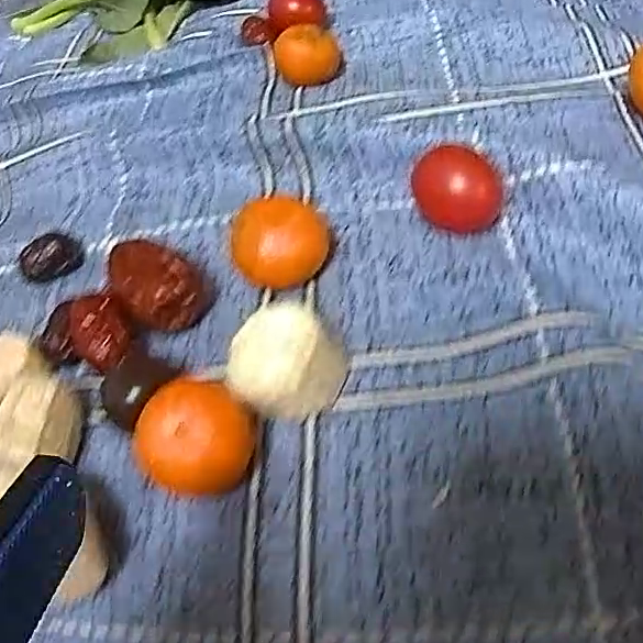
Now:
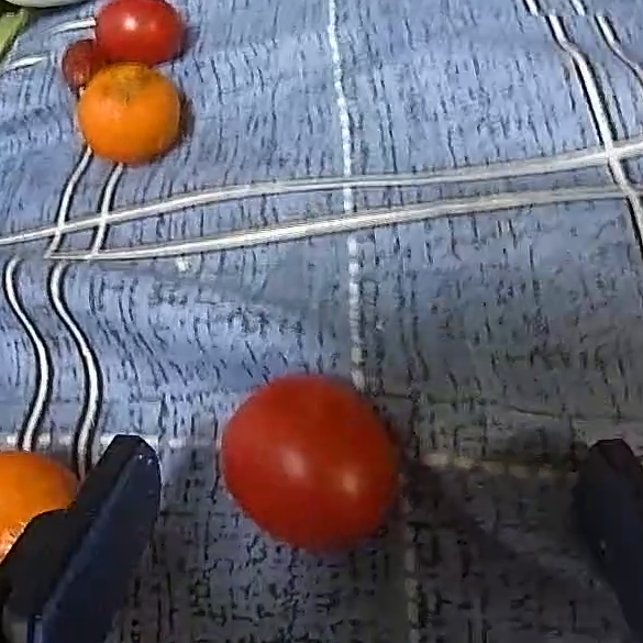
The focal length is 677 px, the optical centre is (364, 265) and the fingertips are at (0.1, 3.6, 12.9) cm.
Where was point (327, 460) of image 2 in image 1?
[473, 180]
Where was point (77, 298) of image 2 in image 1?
[305, 132]
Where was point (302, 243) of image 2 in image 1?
[430, 117]
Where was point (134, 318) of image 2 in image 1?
[345, 138]
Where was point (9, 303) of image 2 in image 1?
[250, 143]
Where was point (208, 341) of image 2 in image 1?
[393, 144]
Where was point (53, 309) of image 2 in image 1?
[285, 142]
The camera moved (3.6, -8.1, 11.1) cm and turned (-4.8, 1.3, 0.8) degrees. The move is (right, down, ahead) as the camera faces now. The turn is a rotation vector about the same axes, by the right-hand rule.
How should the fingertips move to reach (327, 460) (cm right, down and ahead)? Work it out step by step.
Match in image 1: (473, 180)
Lens distortion: small
With the camera's turn undone = (473, 180) rotated by (4.8, -1.3, -0.8) degrees = (457, 121)
Shift in y = 121 − 460 = -339 px
Pixels from centre = 121 − 265 = -144 px
Depth = (focal length × move down − pixels from centre × move ahead) / shift = (677 × (-8.1) − (-144) × 11.1) / (-339) = (-5483.7 − (-1598.4)) / (-339) = -3885.3 / (-339) = 11.5 cm
Right of the camera = (x − centre x) × depth / focal length = (327 − 364) × 11.5 / 677 = -0.6 cm
Down from the camera = (y − centre y) × depth / focal length = (460 − 265) × 11.5 / 677 = 3.3 cm
Offset = (right, down, depth) − fingertips = (-0.6, 3.3, 11.5) − (0.1, 3.6, 12.9) = (-0.7, -0.3, -1.4) cm
Between the fingers? yes
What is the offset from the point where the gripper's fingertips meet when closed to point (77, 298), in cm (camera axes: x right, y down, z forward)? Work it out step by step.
Match in image 1: (305, 132)
Lens distortion: large, but it has little effect on this depth
With the camera's turn undone = (305, 132) rotated by (4.8, -1.3, -0.8) degrees = (286, 73)
Shift in y = 73 − 298 = -225 px
Pixels from centre = 73 − 265 = -192 px
Depth = (focal length × move down − pixels from centre × move ahead) / shift = (677 × (-8.1) − (-192) × 11.1) / (-225) = (-5483.7 − (-2131.2)) / (-225) = -3352.5 / (-225) = 14.9 cm
Right of the camera ≈ -6.8 cm
Down from the camera ≈ 0.8 cm
Offset = (right, down, depth) − fingertips = (-6.8, 0.8, 14.9) − (0.1, 3.6, 12.9) = (-6.9, -2.8, 2.0) cm
Between the fingers? no
